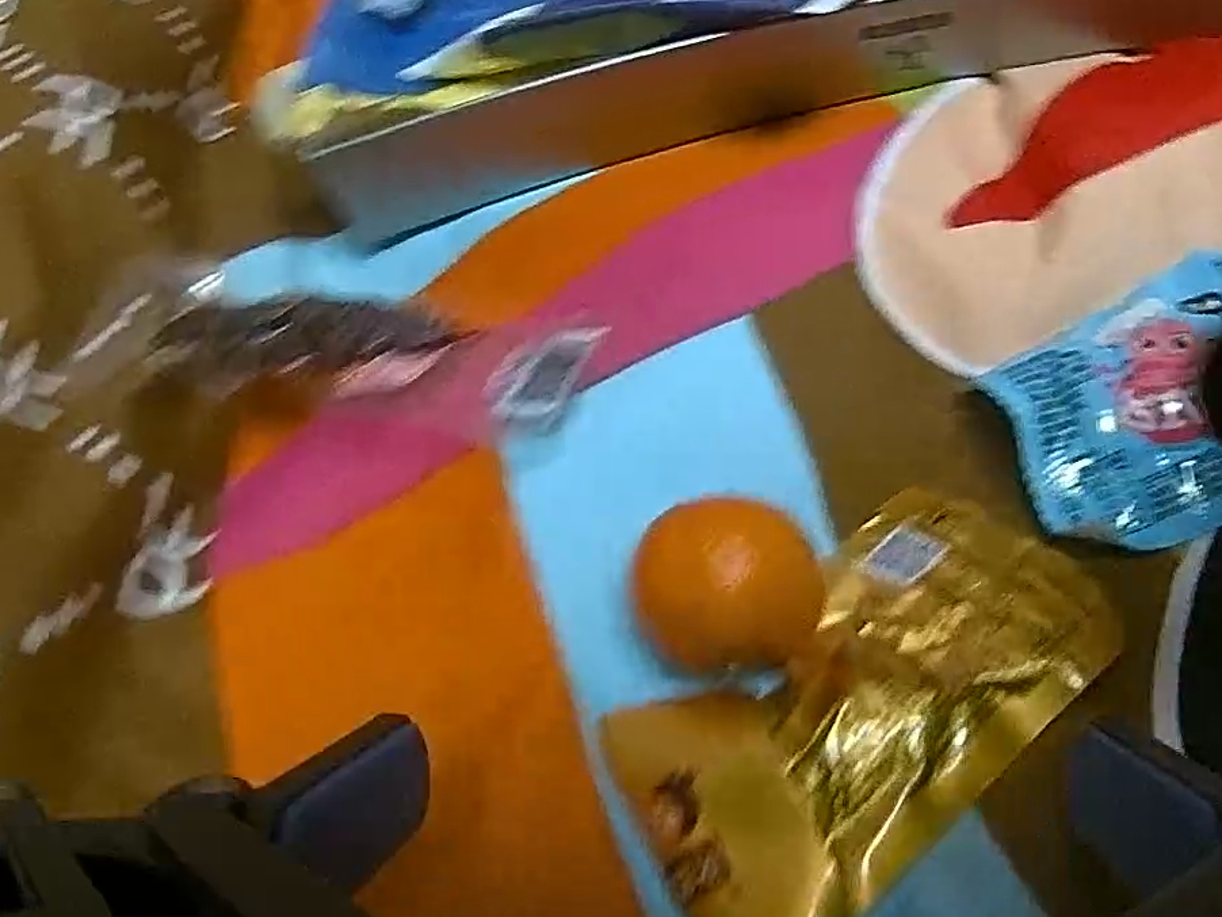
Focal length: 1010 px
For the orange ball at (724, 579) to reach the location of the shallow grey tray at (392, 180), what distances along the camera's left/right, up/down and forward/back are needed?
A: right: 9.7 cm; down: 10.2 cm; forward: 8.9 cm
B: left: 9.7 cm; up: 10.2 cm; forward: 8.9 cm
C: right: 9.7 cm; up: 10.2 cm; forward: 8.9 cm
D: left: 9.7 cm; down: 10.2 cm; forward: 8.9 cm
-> B: left: 9.7 cm; up: 10.2 cm; forward: 8.9 cm
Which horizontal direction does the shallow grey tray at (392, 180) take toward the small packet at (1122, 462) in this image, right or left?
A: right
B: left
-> A: right
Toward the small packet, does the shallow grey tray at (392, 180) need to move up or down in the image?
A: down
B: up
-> A: down
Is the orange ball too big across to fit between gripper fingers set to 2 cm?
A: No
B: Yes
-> B: Yes
